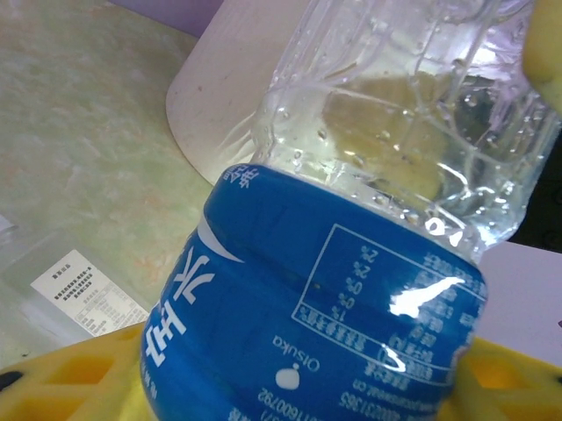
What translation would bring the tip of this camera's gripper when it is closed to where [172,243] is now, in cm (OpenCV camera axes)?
(-10.8, 0.3, 24.6)

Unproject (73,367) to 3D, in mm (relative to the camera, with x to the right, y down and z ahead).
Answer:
(-42, 31, 68)

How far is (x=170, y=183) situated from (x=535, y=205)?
0.329 m

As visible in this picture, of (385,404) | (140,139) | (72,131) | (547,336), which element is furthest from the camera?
(547,336)

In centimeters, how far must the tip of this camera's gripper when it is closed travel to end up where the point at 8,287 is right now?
18.2

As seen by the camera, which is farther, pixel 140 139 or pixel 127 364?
pixel 140 139

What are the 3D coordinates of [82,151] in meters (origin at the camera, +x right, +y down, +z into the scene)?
(-0.184, -0.054, 0.316)

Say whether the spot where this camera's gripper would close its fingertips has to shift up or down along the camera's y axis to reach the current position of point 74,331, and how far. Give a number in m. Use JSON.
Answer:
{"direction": "down", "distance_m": 0.041}

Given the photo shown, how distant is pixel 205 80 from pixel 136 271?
202 millimetres

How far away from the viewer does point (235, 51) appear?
0.322 m

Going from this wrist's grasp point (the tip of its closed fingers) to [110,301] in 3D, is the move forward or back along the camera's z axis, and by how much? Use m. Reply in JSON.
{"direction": "forward", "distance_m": 0.124}

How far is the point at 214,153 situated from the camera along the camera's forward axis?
15.15 inches

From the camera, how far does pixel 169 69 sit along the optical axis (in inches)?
18.07

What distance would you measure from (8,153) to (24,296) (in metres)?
0.142

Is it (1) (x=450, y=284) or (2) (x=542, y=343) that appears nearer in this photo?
(1) (x=450, y=284)

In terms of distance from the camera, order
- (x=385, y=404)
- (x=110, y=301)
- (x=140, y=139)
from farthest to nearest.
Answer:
(x=140, y=139), (x=110, y=301), (x=385, y=404)

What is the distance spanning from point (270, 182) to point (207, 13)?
56.6 centimetres

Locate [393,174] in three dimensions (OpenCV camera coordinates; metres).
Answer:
(0.021, -0.007, 0.066)

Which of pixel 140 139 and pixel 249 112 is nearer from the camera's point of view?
pixel 249 112

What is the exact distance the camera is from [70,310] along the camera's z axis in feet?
0.661

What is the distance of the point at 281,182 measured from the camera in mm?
60

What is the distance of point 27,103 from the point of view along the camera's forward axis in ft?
0.987

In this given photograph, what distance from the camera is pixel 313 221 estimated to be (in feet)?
0.187

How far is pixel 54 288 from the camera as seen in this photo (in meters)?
0.200

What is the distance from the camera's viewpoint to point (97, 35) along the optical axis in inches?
15.57

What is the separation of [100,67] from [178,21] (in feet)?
0.633

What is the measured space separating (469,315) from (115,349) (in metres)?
0.069
